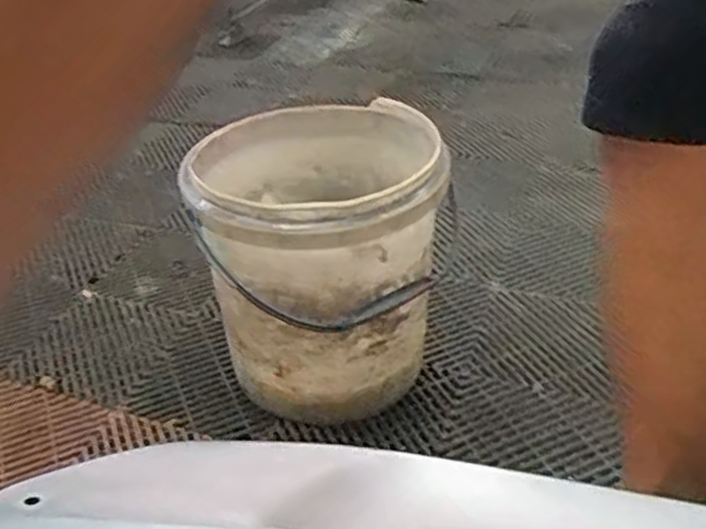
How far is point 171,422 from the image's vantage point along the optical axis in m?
0.915

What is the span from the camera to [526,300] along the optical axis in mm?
1100

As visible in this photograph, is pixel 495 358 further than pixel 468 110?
No

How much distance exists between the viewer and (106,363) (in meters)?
1.013

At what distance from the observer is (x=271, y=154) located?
0.958 meters

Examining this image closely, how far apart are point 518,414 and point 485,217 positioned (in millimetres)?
462

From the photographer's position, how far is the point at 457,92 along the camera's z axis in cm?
175.0

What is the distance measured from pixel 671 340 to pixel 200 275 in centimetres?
78.8

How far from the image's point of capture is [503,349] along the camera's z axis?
3.334 feet

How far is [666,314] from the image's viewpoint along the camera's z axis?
0.527 metres

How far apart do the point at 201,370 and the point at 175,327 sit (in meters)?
0.108

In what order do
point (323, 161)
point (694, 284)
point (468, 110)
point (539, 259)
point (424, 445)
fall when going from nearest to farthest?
point (694, 284), point (424, 445), point (323, 161), point (539, 259), point (468, 110)

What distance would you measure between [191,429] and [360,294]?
0.951ft

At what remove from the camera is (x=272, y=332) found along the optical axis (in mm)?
823

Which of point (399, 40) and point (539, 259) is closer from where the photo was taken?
point (539, 259)

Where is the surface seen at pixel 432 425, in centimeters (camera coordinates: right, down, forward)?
(9.5, 19.5, 90.6)

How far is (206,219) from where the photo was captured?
2.475ft

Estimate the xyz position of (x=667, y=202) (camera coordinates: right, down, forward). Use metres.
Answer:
(0.212, -0.042, 0.511)

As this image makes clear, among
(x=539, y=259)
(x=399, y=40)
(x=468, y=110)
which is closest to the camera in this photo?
(x=539, y=259)

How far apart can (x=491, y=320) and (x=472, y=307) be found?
3.9 cm

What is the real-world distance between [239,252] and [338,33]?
5.126 ft

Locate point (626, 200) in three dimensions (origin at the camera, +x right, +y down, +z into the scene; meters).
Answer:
(0.187, -0.044, 0.518)

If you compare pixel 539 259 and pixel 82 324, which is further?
pixel 539 259
